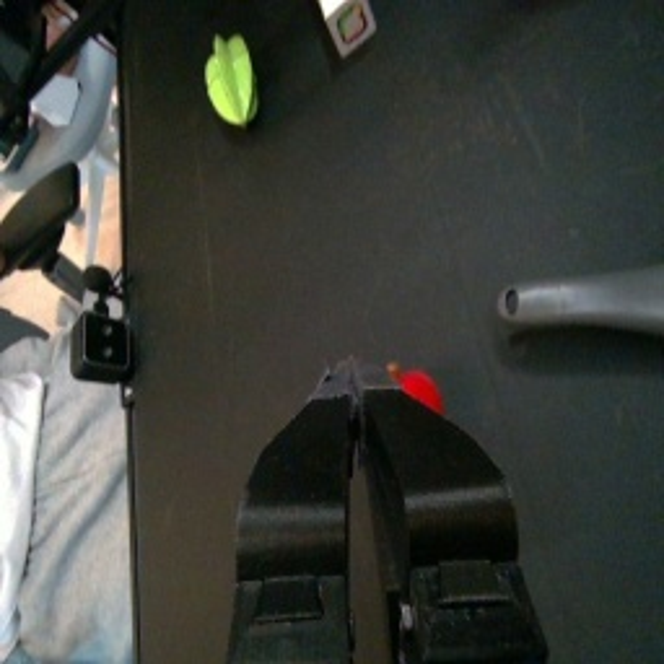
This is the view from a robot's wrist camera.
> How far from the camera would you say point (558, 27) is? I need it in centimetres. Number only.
28.5
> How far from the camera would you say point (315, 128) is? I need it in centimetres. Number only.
36.2
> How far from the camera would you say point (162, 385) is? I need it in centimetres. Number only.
37.2
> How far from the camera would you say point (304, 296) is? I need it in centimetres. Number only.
32.7
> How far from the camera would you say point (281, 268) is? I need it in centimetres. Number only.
34.4
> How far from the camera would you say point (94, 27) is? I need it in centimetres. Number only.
61.9
